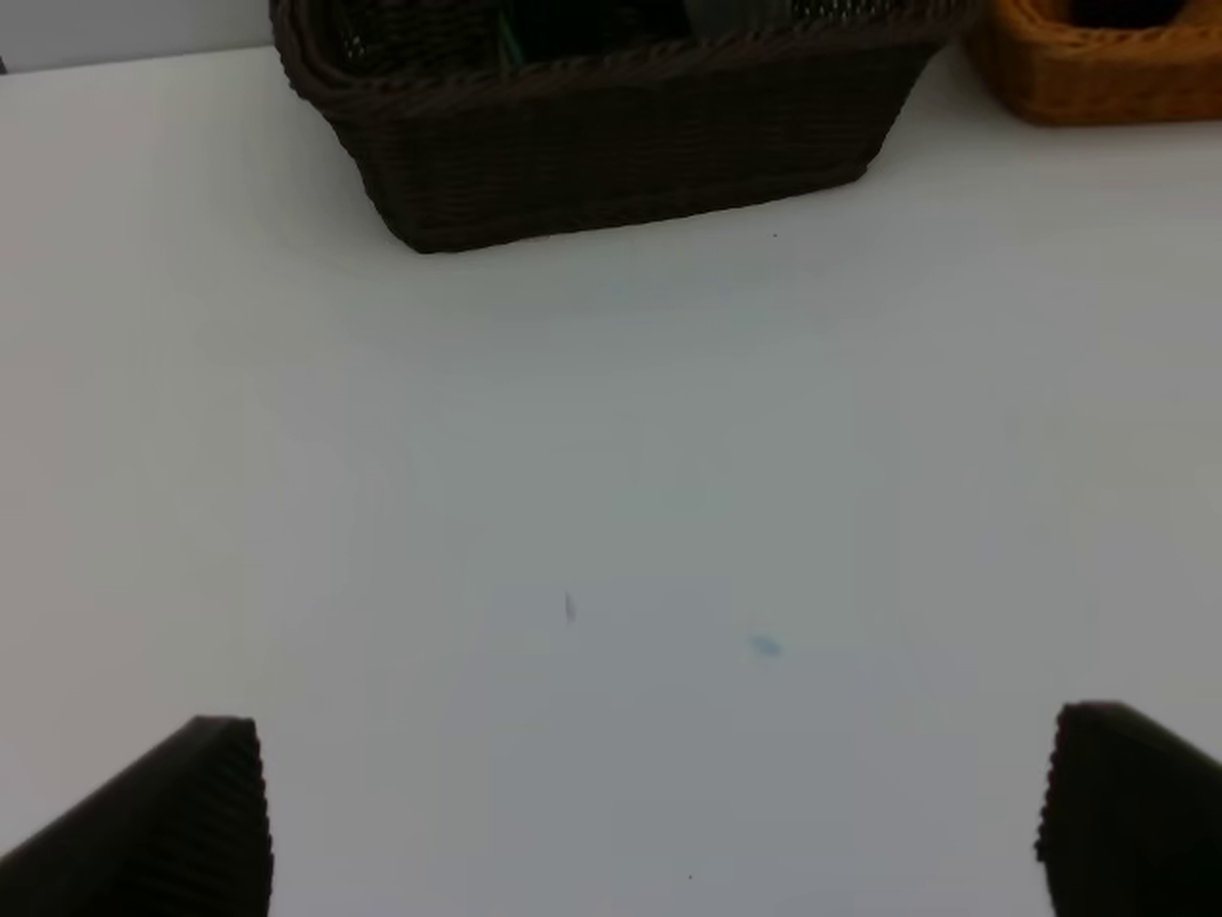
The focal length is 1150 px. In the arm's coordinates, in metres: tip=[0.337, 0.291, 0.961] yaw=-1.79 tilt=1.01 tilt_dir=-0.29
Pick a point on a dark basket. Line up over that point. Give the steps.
Dark basket: pixel (611, 134)
Where the gripper would land: below the picture
Gap right in the picture ≈ 0.020 m
Gap up in the picture ≈ 0.359 m
Picture right, in the arm's axes = (cos(yaw), sin(yaw)) = (cos(-1.79), sin(-1.79)) = (-0.217, -0.976)
Picture up, in the arm's axes = (-sin(yaw), cos(yaw)) = (0.976, -0.217)
Move = gap right × picture right + gap up × picture up = 0.020 × (-0.217, -0.976) + 0.359 × (0.976, -0.217) = (0.346, -0.097) m
New position = tip + move = (0.337, 0.291) + (0.346, -0.097) = (0.683, 0.194) m
Length of the move = √(0.346² + (-0.097)²) = 0.359 m
Lined up already (within 0.02 m)? 0.359 ≥ 0.02, so no
